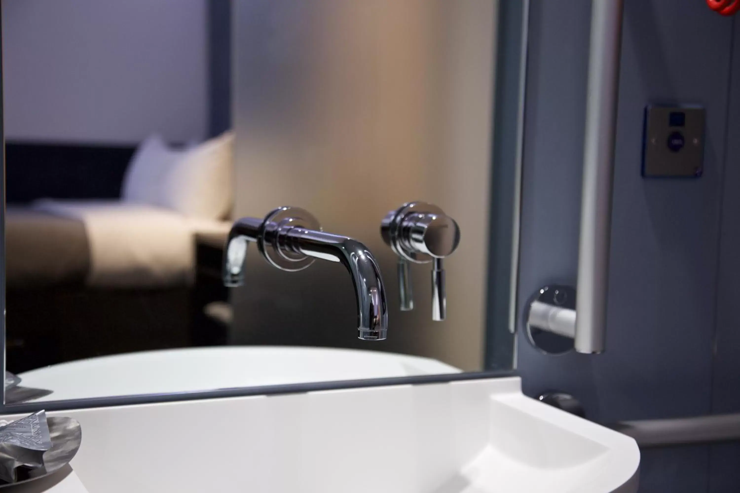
The wall switch plate at (673, 141) is at a depth of 1.33 m.
From where the picture was taken, the spot at pixel (39, 132) is about 1.15 m away.
From the spot at pixel (258, 372) to the wall switch plate at (673, 141) it is 0.57 m.
The spot at pixel (39, 132) and the spot at pixel (140, 60) are 0.13 m apart.
Seen from the camera, the spot at pixel (258, 372) lies at a depth of 1.24 m.
The spot at pixel (140, 60) appears at a camera distance of 1.19 m.
